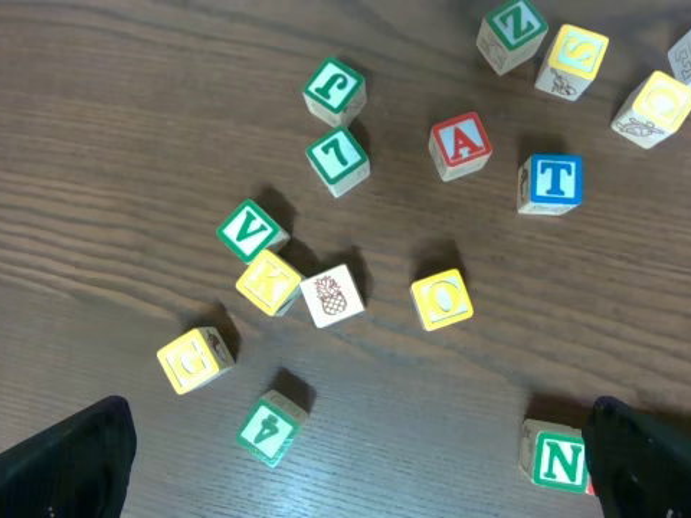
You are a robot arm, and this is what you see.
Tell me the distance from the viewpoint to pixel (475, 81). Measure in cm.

31.9 centimeters

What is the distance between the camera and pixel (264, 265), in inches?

11.2 inches

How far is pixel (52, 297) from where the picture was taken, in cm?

32.9 centimeters

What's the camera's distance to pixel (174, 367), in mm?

283 millimeters

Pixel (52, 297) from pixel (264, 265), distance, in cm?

16.3 centimeters

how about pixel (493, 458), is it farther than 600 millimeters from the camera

no

